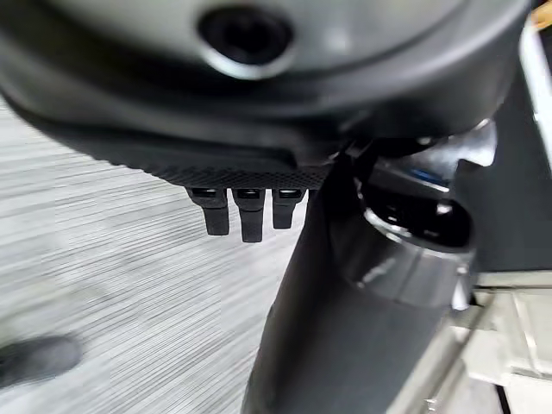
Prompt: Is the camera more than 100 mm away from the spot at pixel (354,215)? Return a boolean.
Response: False

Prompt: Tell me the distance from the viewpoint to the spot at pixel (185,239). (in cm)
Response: It's 68.3 cm away.

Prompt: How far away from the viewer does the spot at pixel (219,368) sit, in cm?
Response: 70.0 cm from the camera.

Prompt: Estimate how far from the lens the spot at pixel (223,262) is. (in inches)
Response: About 28.9 in.

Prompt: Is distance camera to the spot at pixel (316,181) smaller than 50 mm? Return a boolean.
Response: False

